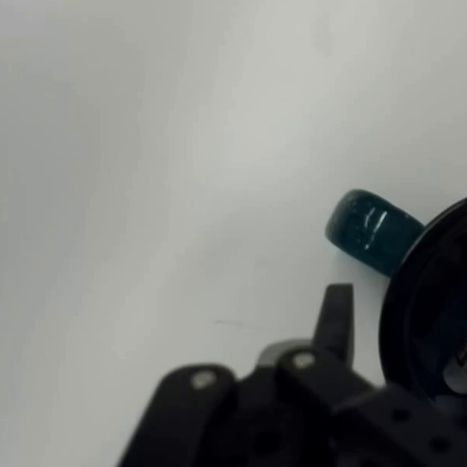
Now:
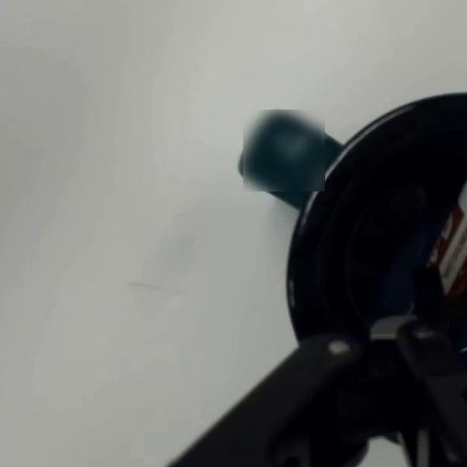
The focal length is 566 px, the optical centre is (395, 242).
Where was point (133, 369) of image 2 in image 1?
hidden
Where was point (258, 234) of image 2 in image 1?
[324, 279]
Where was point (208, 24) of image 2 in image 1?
[284, 98]
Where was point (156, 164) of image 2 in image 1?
[237, 218]
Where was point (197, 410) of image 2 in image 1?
hidden
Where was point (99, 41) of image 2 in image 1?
[191, 112]
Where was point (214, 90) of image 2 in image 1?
[288, 155]
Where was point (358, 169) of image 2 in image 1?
[434, 248]
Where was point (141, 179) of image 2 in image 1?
[225, 231]
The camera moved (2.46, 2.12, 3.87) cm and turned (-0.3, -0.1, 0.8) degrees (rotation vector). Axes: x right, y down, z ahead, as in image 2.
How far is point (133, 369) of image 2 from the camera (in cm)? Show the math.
Same point in image 1: hidden, so can't triangulate
Depth ≈ 24.1 cm
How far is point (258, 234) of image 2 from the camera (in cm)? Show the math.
Same point in image 1: (324, 279)
Lens distortion: small
Corrected for the turn = (324, 279) rotated by (0.3, 0.1, -0.8) degrees = (326, 277)
Parallax in x = 326 − 258 = 68 px
Pixels from centre = 326 − 395 = -69 px
Depth = (focal length × move right − pixels from centre × move ahead) / parallax = (566 × 2.46 − (-69) × 3.87) / 68 = (1392.36 − (-267.03)) / 68 = 1659.39 / 68 = 24.4 cm
